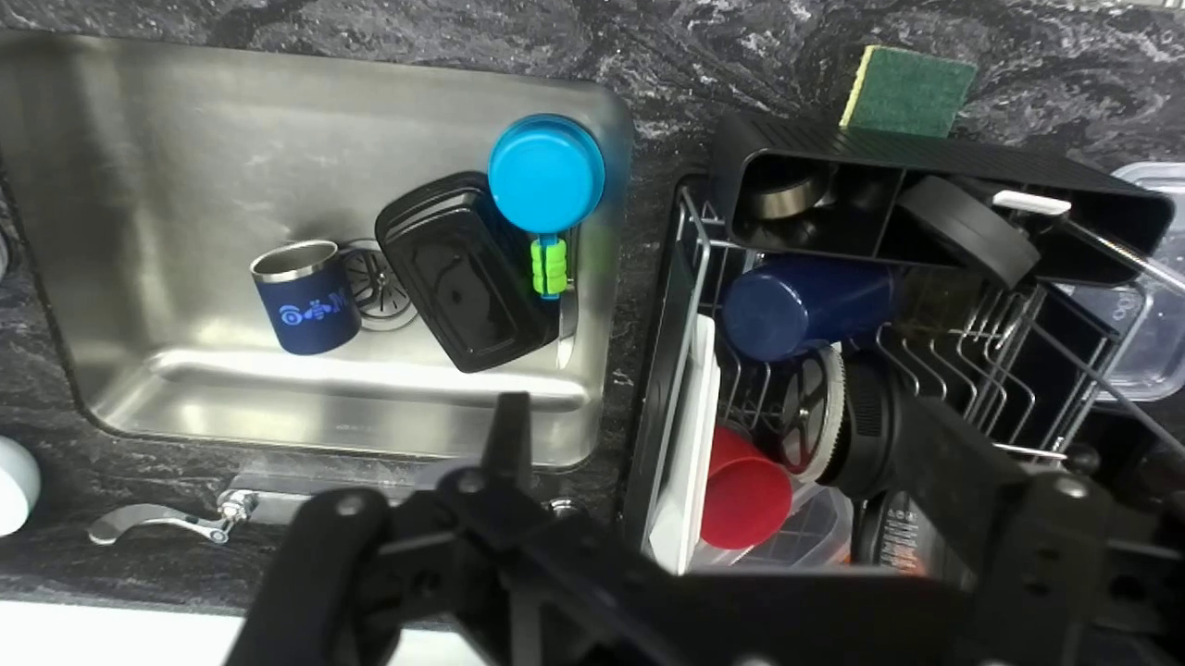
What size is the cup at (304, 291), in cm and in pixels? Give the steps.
Real span ≈ 11.5 cm
Edges: (289, 245), (324, 350)
Span in pixels = √((324 − 289)² + (350 − 245)²) = 111 px
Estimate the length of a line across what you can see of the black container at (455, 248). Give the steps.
Real span ≈ 21.0 cm
Edges: (420, 186), (521, 355)
Span in pixels = √((521 − 420)² + (355 − 186)²) = 197 px
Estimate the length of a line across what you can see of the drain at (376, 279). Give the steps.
Real span ≈ 11.2 cm
Edges: (363, 238), (393, 330)
Span in pixels = √((393 − 363)² + (330 − 238)²) = 97 px
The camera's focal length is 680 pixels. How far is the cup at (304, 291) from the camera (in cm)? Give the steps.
Depth = focal length × real span / span in pixels = 680 × 11.5 / 111 = 70.5 cm
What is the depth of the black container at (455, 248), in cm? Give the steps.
Depth = focal length × real span / span in pixels = 680 × 21.0 / 197 = 72.5 cm
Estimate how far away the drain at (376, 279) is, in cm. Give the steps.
Depth = focal length × real span / span in pixels = 680 × 11.2 / 97 = 78.5 cm
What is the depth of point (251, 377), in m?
0.787
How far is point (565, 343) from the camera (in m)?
0.795
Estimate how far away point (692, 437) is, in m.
0.456
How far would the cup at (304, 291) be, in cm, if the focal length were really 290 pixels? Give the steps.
Depth = focal length × real span / span in pixels = 290 × 11.5 / 111 = 30.0 cm
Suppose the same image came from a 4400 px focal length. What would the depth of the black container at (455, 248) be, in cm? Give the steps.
Depth = focal length × real span / span in pixels = 4400 × 21.0 / 197 = 469.0 cm
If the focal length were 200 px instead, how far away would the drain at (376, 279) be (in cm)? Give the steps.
Depth = focal length × real span / span in pixels = 200 × 11.2 / 97 = 23.1 cm
